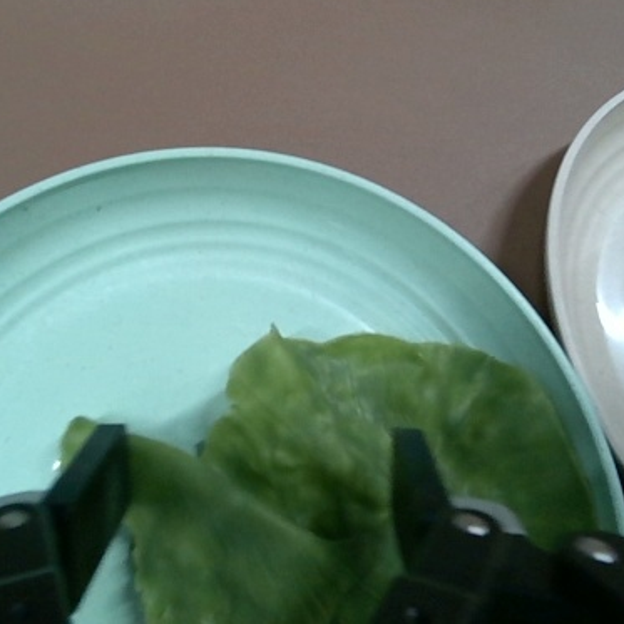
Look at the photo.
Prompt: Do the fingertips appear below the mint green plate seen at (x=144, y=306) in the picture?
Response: yes

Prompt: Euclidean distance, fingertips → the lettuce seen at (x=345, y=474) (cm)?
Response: 2.4

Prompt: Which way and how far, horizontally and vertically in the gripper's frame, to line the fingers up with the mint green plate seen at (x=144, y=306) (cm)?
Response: 3.4 left, 3.8 up

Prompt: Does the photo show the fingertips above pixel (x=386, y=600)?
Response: yes

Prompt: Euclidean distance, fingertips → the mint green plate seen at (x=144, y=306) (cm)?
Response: 5.6

